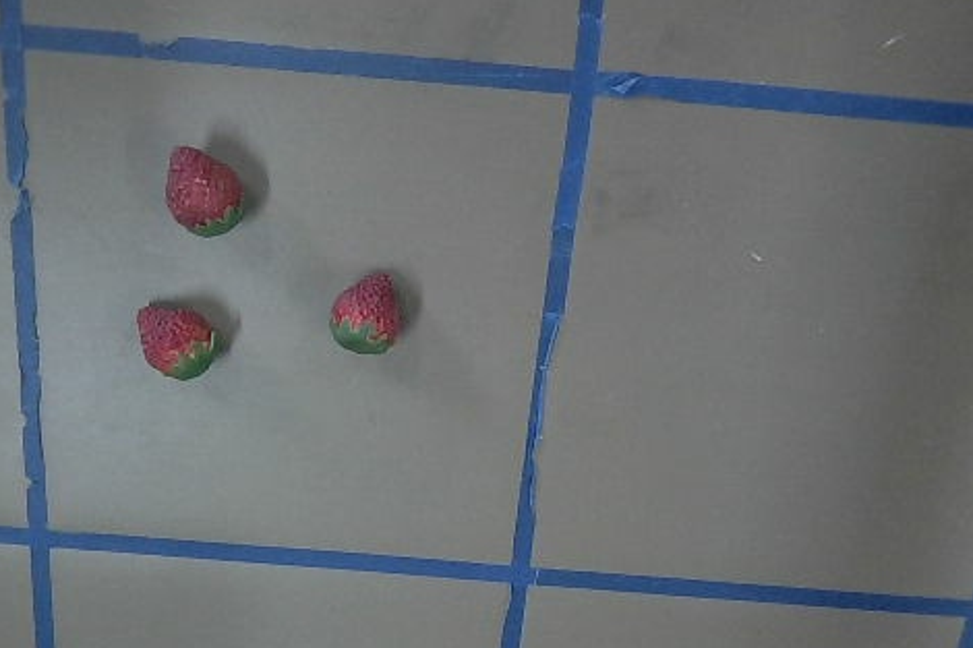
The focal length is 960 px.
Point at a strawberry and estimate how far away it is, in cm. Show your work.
Location: (205, 193)
Endpoints: (200, 235), (207, 156)
Apparent span = sqrt((207 - 200)^2 + (235 - 156)^2) = 79 px
Real span: about 3.2 cm
Distance from the camera = focal length * real span / apparent span = 960 * 3.2 / 79 = 38.9 cm
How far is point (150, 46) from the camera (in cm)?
40.4
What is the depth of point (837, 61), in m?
0.403
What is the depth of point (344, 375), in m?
0.451
